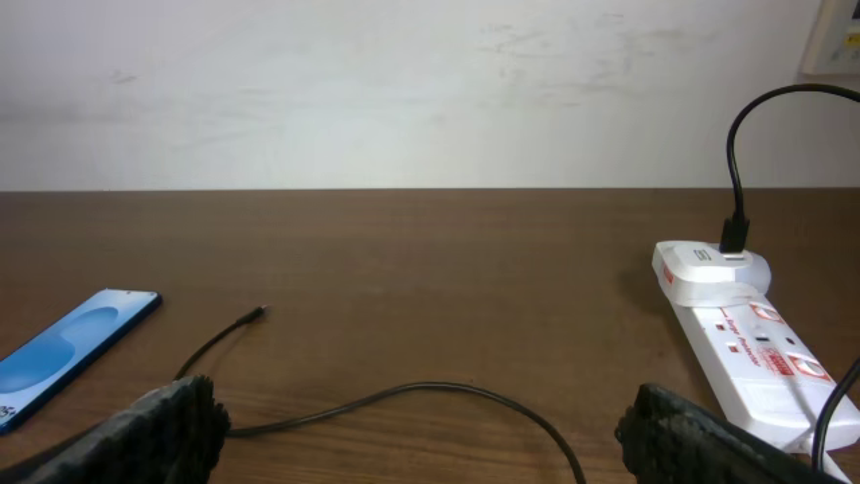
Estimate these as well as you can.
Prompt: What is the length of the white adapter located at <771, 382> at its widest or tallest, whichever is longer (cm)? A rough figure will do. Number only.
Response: 16

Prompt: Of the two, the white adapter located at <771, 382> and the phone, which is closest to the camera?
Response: white adapter

